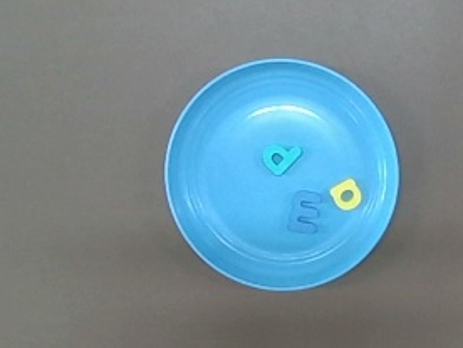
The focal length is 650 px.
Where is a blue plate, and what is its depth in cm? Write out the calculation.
Position in the image: (279, 153)
Opposite edges: (199, 92), (363, 256)
Span in the image = sqrt((363 - 199)**2 + (256 - 92)**2) = 232 px
Actual span ~ 19.6 cm
Distance from the camera = focal length * actual span / span in the image = 650 * 19.6 / 232 = 54.9 cm
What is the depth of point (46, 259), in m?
0.587
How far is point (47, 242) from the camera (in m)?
0.584
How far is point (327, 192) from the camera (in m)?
0.572
